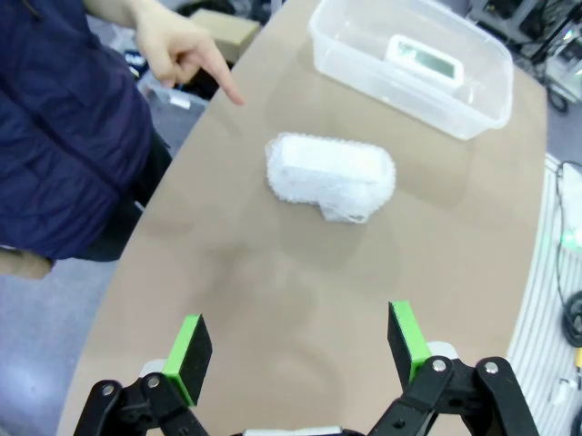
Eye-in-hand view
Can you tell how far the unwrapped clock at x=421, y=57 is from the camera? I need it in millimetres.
476 millimetres from the camera.
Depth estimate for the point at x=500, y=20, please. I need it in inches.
Roughly 62.9 inches from the viewpoint.
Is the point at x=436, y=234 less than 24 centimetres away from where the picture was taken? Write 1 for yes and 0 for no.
0
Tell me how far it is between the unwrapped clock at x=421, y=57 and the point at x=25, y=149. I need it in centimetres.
Somewhere around 60.1 centimetres.
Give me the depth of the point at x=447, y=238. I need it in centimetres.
It's about 45.9 centimetres away.
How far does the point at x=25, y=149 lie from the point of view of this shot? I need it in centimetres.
Close to 30.3 centimetres.
